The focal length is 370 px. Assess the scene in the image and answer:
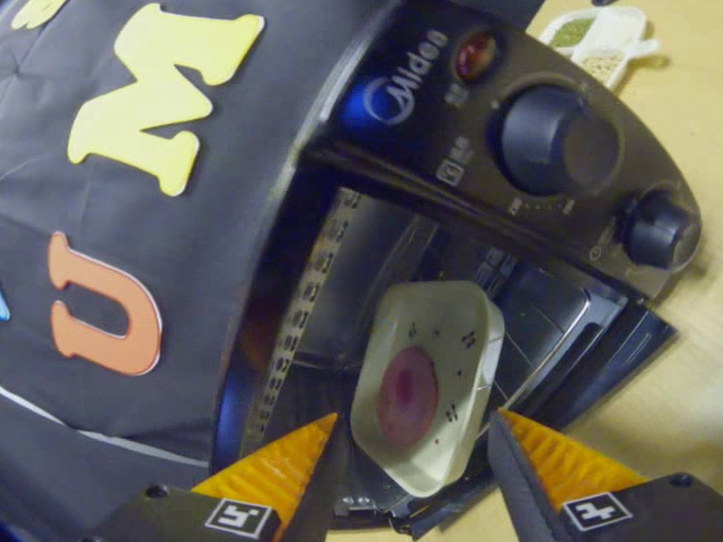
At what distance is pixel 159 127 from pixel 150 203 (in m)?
0.16

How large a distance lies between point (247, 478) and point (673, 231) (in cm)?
17.8

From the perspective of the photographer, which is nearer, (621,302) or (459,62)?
(459,62)

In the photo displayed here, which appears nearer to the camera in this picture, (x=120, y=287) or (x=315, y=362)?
(x=315, y=362)

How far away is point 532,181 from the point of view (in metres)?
0.09

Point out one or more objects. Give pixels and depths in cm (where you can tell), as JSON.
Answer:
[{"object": "round pink food", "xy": [408, 395]}, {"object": "small compartment dish", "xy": [600, 43], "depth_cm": 21.2}]

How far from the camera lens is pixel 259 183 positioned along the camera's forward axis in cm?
57.9

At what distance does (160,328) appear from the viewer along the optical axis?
696 mm

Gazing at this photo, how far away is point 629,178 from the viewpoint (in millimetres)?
98

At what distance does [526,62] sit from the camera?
0.243 feet

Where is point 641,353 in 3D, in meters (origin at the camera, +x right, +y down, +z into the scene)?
(0.143, 0.049, 0.137)

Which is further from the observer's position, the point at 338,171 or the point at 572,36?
the point at 572,36

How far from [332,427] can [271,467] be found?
43mm

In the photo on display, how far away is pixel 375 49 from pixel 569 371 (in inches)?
7.73

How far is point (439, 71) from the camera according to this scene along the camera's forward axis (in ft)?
0.24

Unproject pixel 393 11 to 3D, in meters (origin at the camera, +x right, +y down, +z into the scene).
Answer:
(0.005, -0.071, 0.064)

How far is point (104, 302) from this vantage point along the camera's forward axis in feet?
2.14

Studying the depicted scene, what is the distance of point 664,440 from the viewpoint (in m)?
0.12
